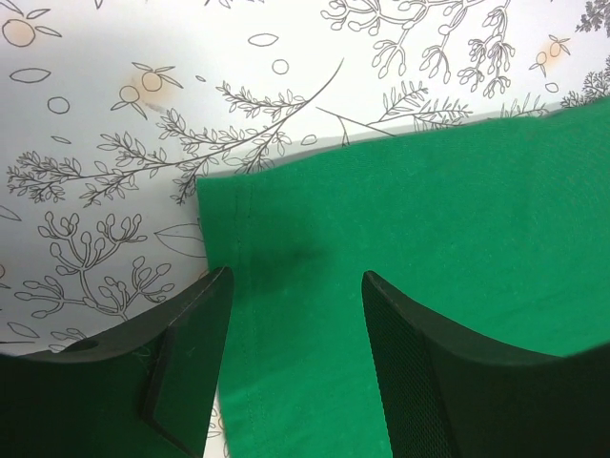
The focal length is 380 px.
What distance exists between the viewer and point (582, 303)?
0.24 meters

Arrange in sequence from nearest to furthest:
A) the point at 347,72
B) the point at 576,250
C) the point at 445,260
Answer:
the point at 347,72, the point at 445,260, the point at 576,250

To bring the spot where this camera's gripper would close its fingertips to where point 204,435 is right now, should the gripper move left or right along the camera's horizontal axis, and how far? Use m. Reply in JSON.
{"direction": "left", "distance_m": 0.027}

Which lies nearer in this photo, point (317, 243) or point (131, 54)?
point (131, 54)

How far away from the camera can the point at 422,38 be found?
0.522 feet

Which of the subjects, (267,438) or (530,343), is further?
(530,343)

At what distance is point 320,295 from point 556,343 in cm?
17.6

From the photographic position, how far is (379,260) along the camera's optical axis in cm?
18.3

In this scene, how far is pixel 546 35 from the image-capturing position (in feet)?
0.58

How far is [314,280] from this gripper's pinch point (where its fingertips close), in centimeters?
2.7

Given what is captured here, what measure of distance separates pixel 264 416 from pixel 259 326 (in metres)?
0.05

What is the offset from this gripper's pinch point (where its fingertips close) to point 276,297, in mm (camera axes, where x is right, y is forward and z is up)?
(-8, 21, -11)

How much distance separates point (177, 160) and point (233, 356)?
0.298 ft

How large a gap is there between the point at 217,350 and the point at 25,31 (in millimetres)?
120

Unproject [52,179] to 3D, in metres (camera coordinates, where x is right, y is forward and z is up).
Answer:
(-0.087, 0.131, 0.019)

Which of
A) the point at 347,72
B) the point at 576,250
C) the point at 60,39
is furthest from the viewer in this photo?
the point at 576,250

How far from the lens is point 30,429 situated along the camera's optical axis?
0.147 feet

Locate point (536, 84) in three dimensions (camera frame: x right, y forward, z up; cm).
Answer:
(11.9, 18.4, 7.4)

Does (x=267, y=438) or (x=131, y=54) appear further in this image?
(x=267, y=438)

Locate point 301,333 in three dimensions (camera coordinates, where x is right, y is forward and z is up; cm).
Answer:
(0.2, 18.0, -4.9)

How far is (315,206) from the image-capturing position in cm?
16.3

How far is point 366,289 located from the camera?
0.14m

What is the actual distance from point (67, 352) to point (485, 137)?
0.19 meters

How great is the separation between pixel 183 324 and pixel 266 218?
7.4cm

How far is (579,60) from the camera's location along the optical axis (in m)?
0.19

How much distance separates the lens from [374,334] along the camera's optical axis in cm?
12.5

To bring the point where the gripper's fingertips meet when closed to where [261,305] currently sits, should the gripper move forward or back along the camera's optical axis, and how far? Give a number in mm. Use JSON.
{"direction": "forward", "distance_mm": 20}
